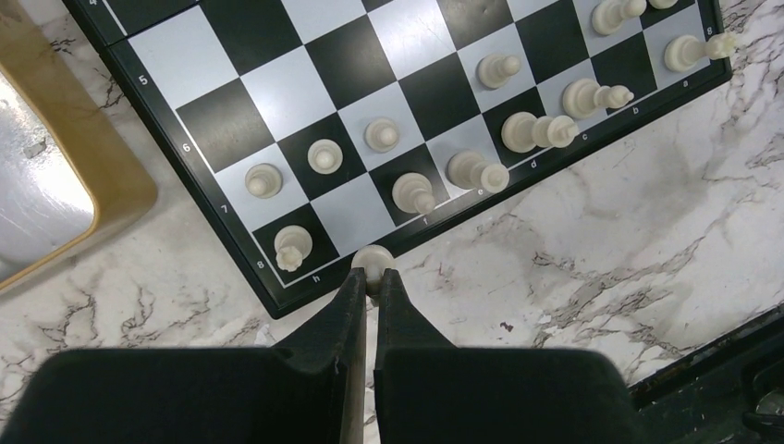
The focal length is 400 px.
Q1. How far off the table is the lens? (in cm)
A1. ~21.1 centimeters.

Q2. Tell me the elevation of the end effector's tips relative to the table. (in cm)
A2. ~7.2 centimeters.

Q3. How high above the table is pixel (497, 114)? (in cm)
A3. ~1.7 centimeters.

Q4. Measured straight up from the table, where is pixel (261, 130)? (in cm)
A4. ~1.7 centimeters.

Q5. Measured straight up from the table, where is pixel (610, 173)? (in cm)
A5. ~0.0 centimeters.

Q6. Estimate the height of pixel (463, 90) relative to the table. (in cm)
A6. ~1.7 centimeters.

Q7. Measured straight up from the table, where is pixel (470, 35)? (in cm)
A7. ~1.7 centimeters.

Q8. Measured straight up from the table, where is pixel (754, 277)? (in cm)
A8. ~0.0 centimeters.

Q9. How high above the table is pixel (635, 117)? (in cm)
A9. ~1.6 centimeters.

